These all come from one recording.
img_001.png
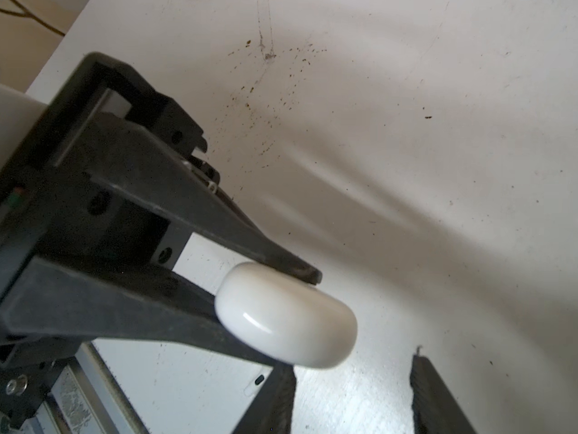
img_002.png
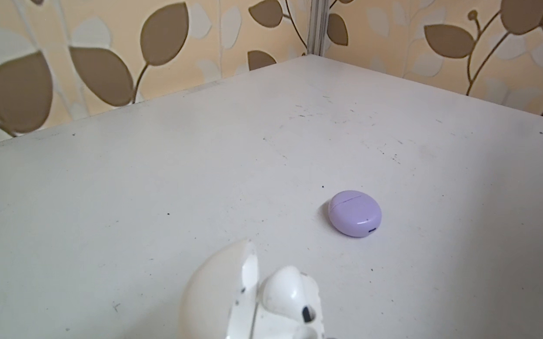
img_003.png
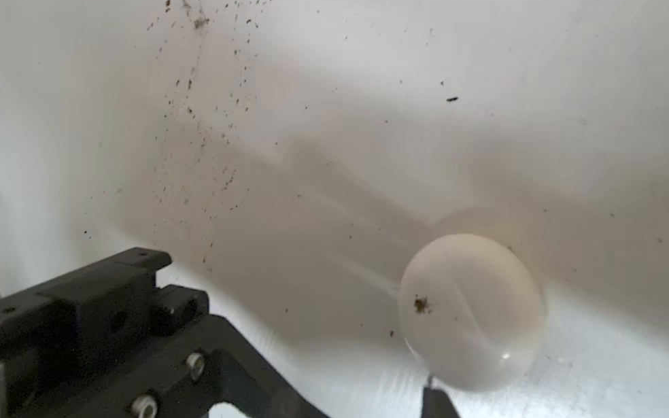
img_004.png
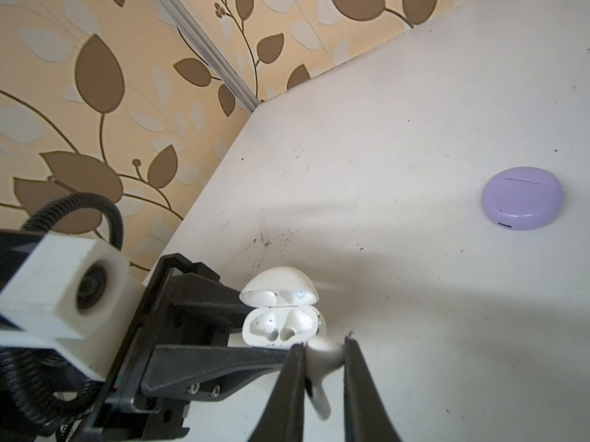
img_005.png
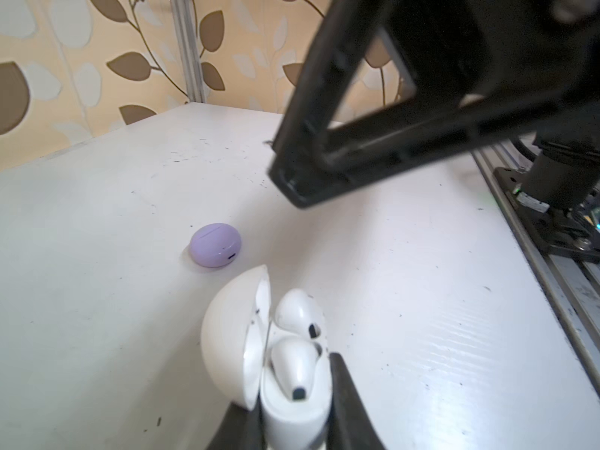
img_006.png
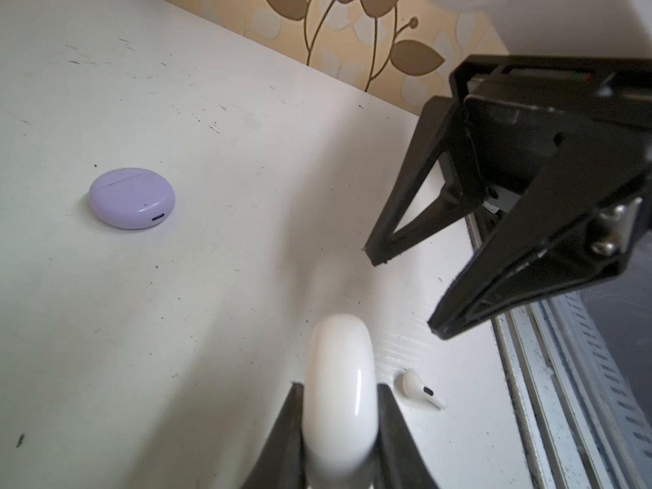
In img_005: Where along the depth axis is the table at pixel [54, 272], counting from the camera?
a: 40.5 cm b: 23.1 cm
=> b
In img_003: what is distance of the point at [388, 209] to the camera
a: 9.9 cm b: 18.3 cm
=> b
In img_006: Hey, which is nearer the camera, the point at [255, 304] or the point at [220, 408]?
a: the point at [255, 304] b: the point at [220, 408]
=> b
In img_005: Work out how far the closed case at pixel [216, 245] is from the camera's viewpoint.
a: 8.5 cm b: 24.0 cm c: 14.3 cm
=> b
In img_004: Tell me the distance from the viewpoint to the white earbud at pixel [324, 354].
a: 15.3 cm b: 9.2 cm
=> b
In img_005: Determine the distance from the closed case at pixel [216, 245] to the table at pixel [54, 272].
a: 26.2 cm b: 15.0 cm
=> b
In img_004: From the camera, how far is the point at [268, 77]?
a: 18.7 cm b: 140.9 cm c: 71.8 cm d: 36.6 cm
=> c
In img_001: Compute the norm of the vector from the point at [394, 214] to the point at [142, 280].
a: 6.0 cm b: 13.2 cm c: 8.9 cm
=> b
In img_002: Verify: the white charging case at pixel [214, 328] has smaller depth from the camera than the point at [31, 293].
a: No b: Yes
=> b
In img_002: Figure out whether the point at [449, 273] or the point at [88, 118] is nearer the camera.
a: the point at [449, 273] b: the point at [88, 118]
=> a
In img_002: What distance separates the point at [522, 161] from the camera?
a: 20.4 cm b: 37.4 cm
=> b
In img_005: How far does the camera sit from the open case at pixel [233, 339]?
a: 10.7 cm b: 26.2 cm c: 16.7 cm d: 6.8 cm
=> d
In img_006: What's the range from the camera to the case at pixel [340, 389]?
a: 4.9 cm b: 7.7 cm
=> b
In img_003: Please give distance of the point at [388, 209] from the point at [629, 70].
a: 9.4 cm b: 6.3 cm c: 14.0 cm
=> a
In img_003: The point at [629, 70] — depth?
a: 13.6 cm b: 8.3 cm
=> a
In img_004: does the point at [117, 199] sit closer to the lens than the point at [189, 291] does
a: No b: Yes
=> a
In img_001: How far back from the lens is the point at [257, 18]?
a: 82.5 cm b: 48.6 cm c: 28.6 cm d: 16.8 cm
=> c
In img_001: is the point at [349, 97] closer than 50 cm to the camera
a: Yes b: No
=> a
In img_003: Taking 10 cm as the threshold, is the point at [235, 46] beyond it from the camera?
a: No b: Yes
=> b
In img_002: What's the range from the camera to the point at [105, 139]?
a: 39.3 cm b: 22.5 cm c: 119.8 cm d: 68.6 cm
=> a
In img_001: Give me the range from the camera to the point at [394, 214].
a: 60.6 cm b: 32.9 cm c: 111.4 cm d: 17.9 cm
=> d
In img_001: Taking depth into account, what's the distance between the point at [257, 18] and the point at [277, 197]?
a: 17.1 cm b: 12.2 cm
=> a
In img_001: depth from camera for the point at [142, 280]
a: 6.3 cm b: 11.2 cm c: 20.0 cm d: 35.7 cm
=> b
